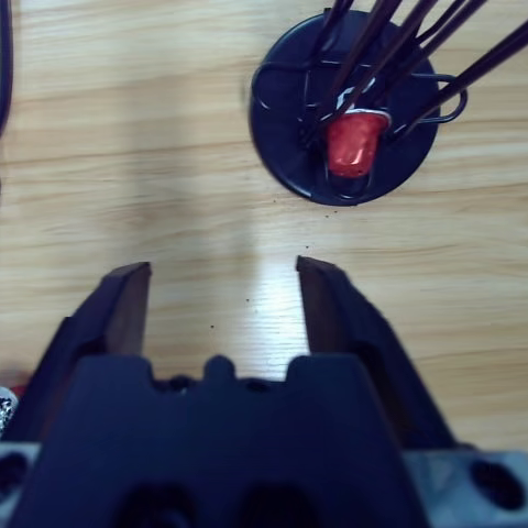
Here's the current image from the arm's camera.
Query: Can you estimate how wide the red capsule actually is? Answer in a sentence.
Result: The width of the red capsule is 2.6 centimeters.
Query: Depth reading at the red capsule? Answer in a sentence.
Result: The z-distance from the camera to the red capsule is 16.0 centimeters.
